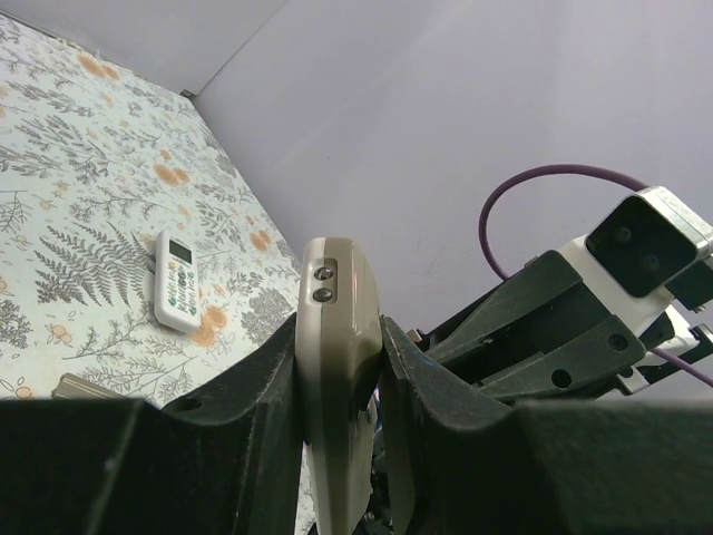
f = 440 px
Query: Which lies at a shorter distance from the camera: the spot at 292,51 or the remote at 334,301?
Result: The remote at 334,301
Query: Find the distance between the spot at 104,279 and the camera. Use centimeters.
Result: 41.0 cm
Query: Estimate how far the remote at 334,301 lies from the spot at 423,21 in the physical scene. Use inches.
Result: 32.6 in
